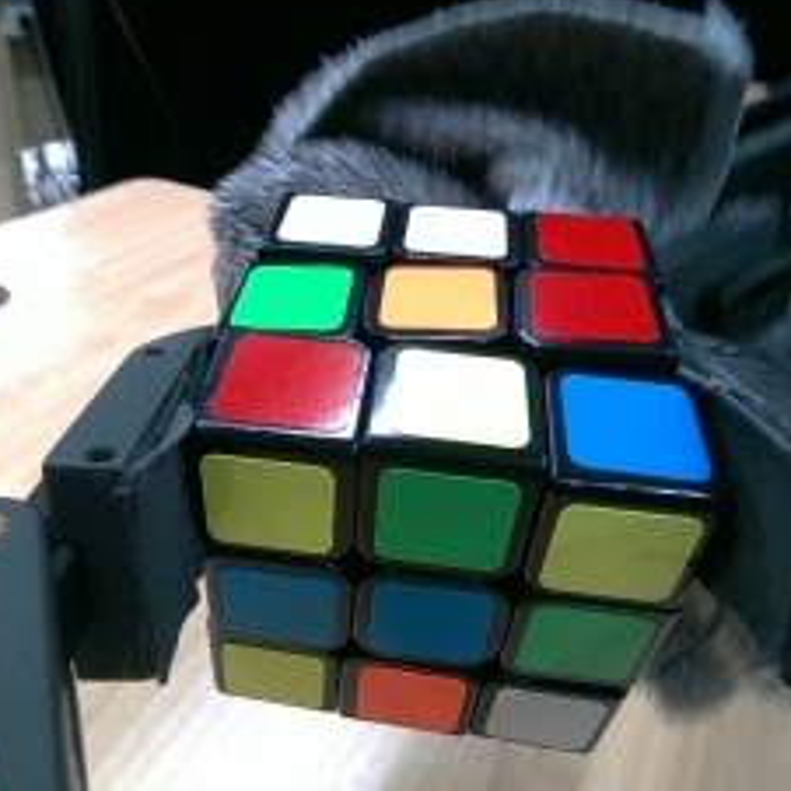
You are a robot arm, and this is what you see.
Please check if the multicoloured plastic puzzle cube's width goes beyond 100mm. Yes or no?
no

Along the viewing direction, how far away is the multicoloured plastic puzzle cube in mm? Just the number.
79

